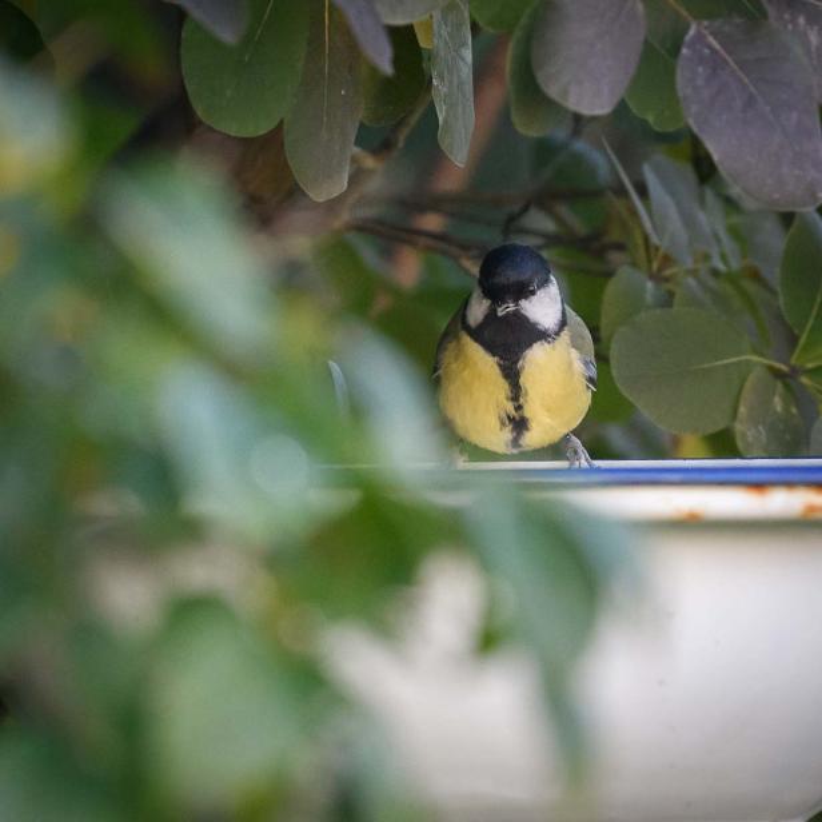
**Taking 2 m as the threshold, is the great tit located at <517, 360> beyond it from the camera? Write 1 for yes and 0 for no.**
0

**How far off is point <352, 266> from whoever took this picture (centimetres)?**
approx. 82 cm

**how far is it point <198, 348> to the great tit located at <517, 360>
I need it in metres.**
approx. 0.50 m

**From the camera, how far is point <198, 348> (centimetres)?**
approx. 41 cm

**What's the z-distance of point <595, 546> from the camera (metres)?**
approx. 0.41 m

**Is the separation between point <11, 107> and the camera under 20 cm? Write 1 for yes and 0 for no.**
0

